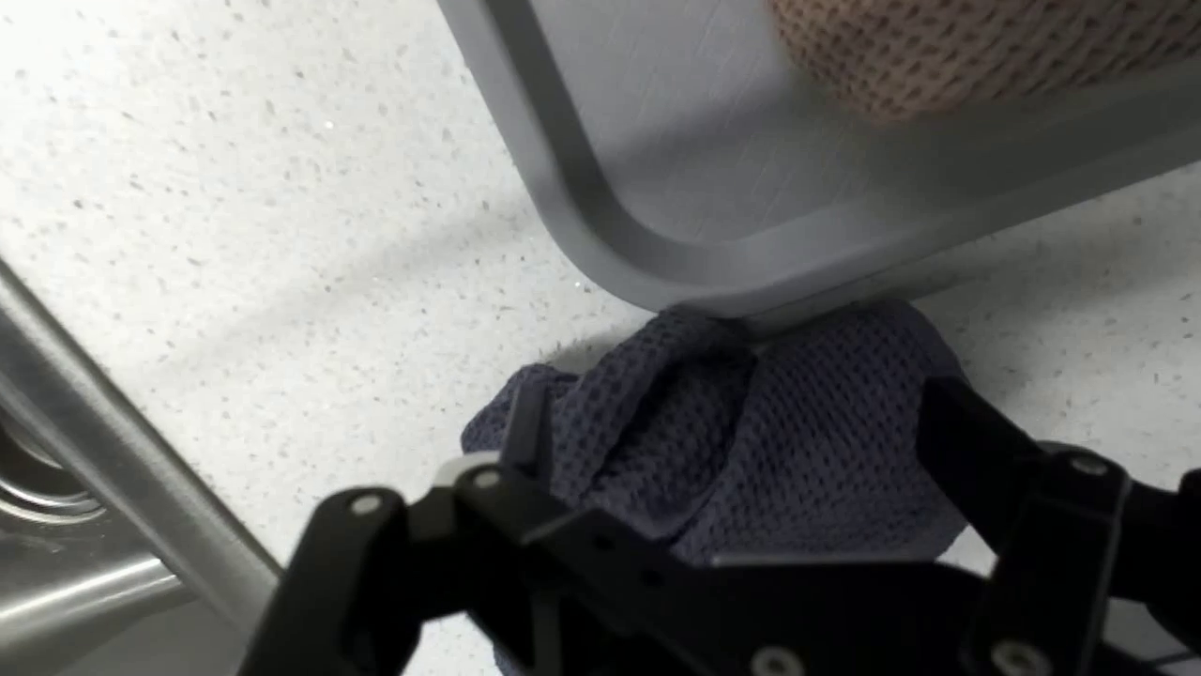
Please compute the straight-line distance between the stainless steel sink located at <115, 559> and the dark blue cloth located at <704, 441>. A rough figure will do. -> About 45 centimeters.
